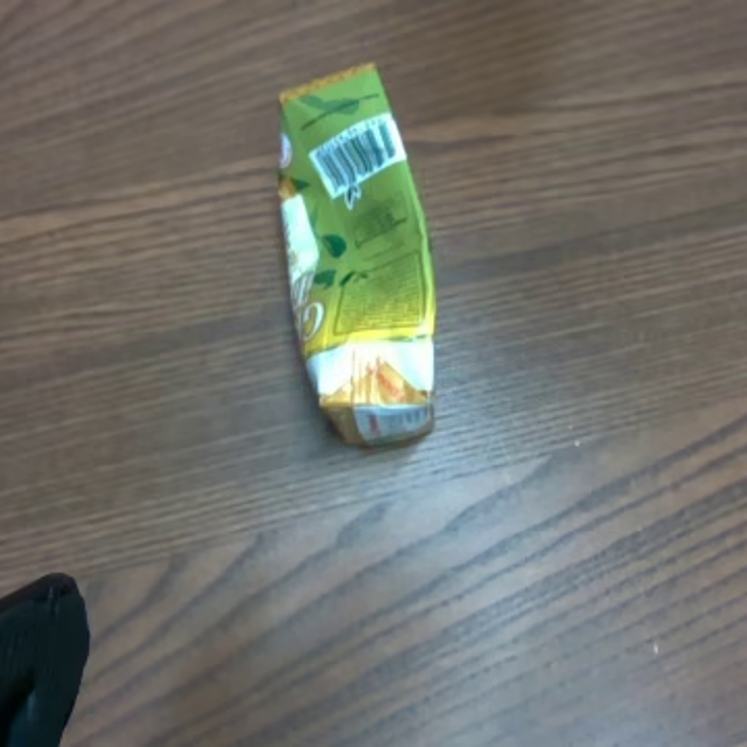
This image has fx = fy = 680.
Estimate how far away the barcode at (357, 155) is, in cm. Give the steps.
Actual size ≈ 3.1 cm
Opposite edges: (321, 176), (397, 132)
Size in pixels = sqrt((397 - 321)^2 + (176 - 132)^2) = 88 px
Depth = focal length * actual size / size in pixels = 680 * 3.1 / 88 = 24.0 cm
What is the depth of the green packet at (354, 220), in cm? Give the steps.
Actual size ≈ 13.6 cm
Opposite edges: (338, 74), (379, 443)
Size in pixels = sqrt((379 - 338)^2 + (443 - 74)^2) = 371 px
Depth = focal length * actual size / size in pixels = 680 * 13.6 / 371 = 24.9 cm
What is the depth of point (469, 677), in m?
0.249
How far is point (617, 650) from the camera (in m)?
0.254
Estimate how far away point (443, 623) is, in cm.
25.4
